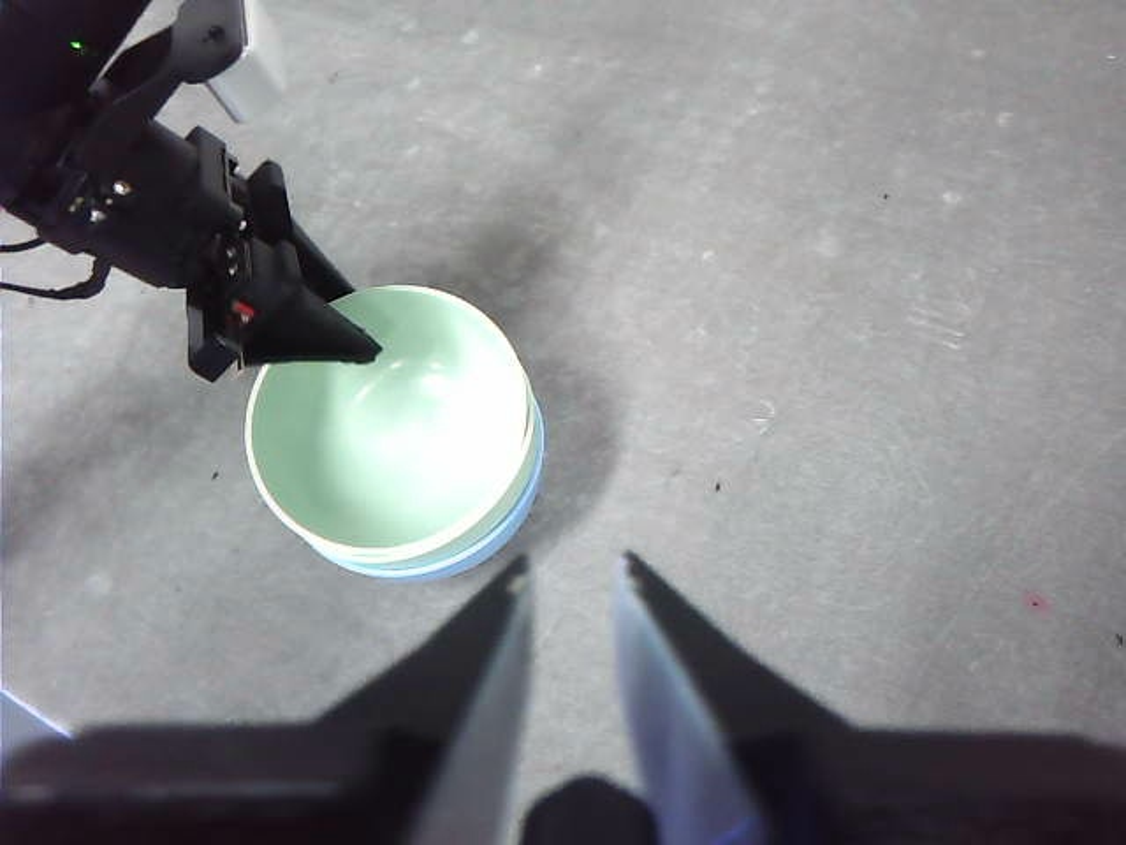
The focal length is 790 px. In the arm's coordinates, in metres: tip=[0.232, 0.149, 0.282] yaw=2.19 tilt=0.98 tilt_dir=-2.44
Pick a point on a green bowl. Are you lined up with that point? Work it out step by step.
Green bowl: at (380, 458)
Going straight down, the gripper lands at: (635, 822)
Offset right in the image ≈ -0.131 m
Offset up in the image ≈ 0.172 m
Image right, in the arm's axes = (cos(yaw), sin(yaw)) = (cos(2.19), sin(2.19)) = (-0.580, 0.814)
Image up, in the arm's axes = (-sin(yaw), cos(yaw)) = (-0.814, -0.580)
Move = offset right × image right + offset up × image up = -0.131 × (-0.580, 0.814) + 0.172 × (-0.814, -0.580) = (-0.064, -0.206) m
Target = tip + move = (0.232, 0.149) + (-0.064, -0.206) = (0.168, -0.057) m
Length of the move = √((-0.064)² + (-0.206)²) = 0.216 m
Lined up (within 0.02 m)? 0.216 ≥ 0.02, so no
